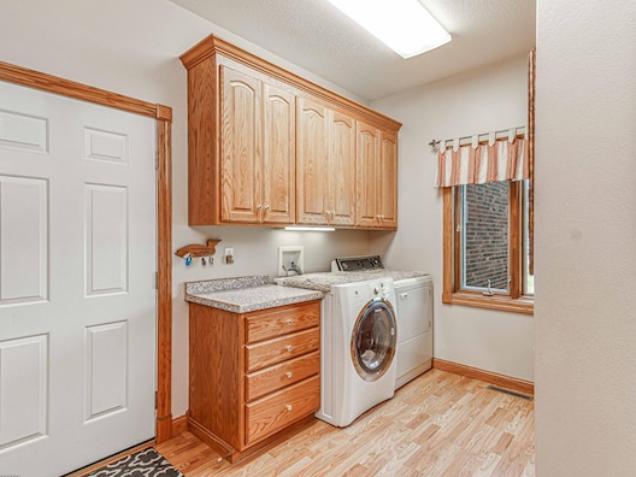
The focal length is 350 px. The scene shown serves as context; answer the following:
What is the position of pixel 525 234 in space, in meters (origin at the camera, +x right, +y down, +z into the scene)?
(1.80, -0.04, 2.90)

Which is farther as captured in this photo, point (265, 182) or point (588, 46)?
point (265, 182)

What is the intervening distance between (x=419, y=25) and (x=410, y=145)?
128 centimetres

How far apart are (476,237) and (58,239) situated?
317 centimetres

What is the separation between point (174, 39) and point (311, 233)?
1.80 m

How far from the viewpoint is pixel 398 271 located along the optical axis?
347 cm

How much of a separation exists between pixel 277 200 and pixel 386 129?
1623 millimetres

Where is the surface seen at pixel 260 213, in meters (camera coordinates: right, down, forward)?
(-0.38, -0.17, 2.39)

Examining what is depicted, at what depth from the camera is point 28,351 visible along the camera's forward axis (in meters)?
1.83

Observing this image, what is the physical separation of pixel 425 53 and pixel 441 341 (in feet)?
8.47

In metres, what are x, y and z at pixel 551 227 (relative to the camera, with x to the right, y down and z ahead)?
(0.60, -0.03, 0.87)

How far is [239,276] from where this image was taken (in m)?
2.67

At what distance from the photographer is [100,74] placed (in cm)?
205

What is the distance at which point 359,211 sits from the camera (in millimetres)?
3179

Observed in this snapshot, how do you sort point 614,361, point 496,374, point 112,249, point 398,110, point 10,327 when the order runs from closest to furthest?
1. point 614,361
2. point 10,327
3. point 112,249
4. point 496,374
5. point 398,110

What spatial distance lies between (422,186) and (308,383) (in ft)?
7.08

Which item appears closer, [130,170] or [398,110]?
[130,170]

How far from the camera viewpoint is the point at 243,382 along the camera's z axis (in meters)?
1.99

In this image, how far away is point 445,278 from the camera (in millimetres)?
3256

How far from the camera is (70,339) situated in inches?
76.8

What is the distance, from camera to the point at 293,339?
2.26m

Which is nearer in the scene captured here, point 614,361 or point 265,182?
point 614,361

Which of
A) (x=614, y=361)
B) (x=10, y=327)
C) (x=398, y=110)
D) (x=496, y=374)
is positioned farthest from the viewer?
(x=398, y=110)
